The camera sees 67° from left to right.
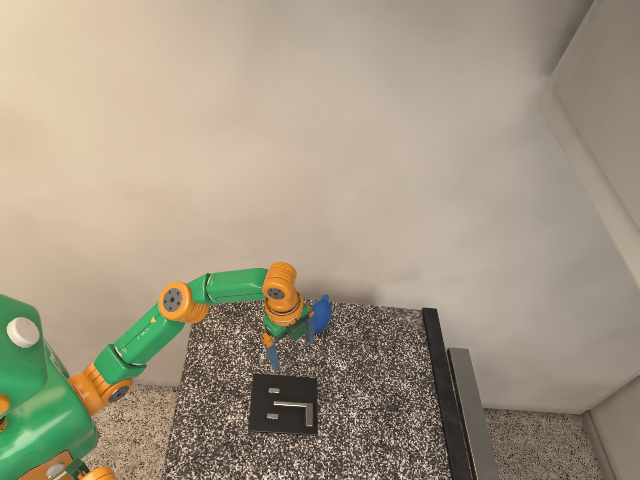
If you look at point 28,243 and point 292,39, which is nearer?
point 292,39

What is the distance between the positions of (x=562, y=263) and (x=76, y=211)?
59.59 inches

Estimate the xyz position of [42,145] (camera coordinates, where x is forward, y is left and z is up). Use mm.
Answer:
(1226, 699, 238)

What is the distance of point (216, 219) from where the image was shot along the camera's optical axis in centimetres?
142.7

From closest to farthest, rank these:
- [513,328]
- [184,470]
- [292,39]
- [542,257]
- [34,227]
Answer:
[292,39] → [184,470] → [34,227] → [542,257] → [513,328]

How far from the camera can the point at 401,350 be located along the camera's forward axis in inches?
58.34

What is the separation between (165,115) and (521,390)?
2.001 m

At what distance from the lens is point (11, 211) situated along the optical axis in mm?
1395

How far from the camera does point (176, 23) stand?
1.003m

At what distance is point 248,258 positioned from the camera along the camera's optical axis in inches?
61.39

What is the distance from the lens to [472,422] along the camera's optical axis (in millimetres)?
1335

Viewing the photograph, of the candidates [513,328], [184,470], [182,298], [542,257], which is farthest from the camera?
[513,328]

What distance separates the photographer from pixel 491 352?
2.020 m

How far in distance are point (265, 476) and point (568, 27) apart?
1216 millimetres

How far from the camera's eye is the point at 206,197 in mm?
1362

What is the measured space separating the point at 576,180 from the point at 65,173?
4.517 ft

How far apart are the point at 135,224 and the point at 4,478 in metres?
0.785

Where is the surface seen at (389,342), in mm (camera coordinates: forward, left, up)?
(1493, -213, -314)

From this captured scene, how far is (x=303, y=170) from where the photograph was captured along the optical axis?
129.4 cm

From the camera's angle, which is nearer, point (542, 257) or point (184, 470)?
point (184, 470)

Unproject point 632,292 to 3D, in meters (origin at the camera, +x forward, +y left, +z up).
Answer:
(1.716, -1.101, -0.185)

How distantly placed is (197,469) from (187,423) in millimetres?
116

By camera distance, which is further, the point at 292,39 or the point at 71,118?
the point at 71,118
